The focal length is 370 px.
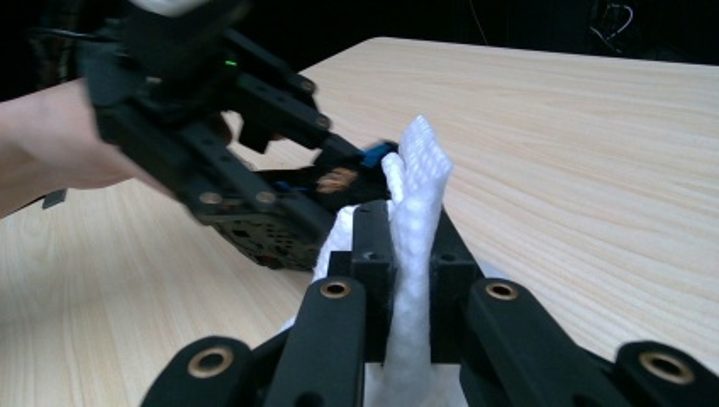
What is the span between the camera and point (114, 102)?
0.454 feet

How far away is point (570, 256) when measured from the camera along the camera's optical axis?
203mm

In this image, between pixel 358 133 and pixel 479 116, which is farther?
pixel 358 133

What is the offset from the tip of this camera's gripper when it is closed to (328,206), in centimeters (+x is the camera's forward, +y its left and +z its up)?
(5.6, 2.3, 0.8)

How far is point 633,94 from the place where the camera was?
12.33 inches

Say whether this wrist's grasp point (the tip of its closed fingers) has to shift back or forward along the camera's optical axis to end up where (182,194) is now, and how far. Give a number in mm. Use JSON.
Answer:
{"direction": "forward", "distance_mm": 31}

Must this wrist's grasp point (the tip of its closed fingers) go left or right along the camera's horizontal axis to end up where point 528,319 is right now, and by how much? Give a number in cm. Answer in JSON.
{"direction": "right", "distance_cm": 1.9}

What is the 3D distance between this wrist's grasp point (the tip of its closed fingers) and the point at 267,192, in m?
0.061

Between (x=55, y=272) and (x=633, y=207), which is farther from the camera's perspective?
(x=55, y=272)

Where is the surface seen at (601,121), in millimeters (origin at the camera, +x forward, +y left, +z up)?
(294, -195, 67)

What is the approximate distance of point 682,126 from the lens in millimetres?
266

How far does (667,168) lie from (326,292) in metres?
0.269

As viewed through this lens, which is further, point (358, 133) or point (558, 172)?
point (358, 133)

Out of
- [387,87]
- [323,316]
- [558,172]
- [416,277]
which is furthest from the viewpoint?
[387,87]

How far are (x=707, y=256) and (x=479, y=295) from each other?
0.194m

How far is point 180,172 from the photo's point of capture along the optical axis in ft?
0.468

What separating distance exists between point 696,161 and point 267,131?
271 mm

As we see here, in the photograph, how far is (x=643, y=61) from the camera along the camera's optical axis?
0.354m

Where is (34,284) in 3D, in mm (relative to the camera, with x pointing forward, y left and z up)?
(297, 263, -65)

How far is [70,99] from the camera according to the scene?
17.5 cm

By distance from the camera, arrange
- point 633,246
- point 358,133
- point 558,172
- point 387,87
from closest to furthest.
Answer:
point 633,246
point 558,172
point 358,133
point 387,87

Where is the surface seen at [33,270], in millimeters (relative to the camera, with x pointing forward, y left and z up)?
(312, 278, -56)

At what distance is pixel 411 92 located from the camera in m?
0.416

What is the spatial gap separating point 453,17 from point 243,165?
145.8 cm

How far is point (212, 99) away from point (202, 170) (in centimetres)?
3.7

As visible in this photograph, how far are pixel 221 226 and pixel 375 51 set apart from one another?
0.460 m

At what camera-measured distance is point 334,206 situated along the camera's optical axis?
16.9 centimetres
